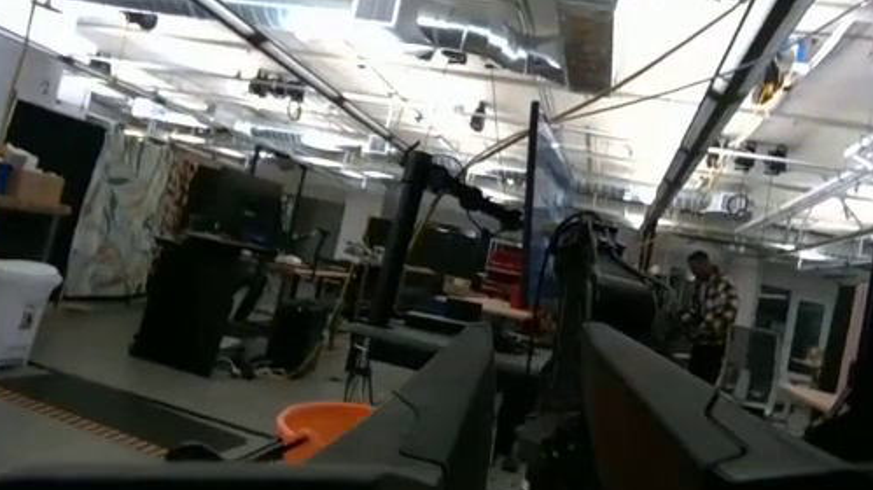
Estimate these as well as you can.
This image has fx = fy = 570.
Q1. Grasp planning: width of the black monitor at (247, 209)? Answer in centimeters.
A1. 52.1 centimetres

